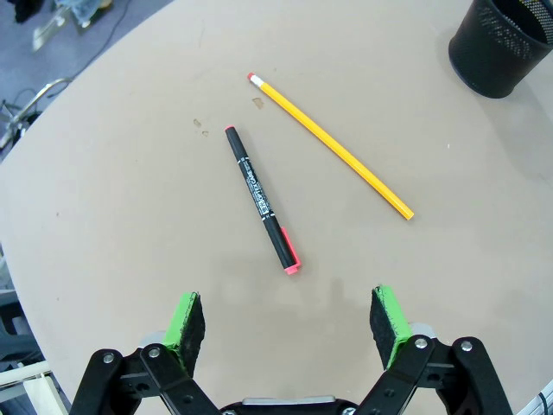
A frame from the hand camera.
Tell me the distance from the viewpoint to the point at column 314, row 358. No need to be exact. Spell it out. Nine inches
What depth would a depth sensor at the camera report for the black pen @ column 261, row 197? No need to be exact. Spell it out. Ten inches
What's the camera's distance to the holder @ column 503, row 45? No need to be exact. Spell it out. Seven inches
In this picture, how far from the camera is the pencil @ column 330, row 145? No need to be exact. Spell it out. Ten inches
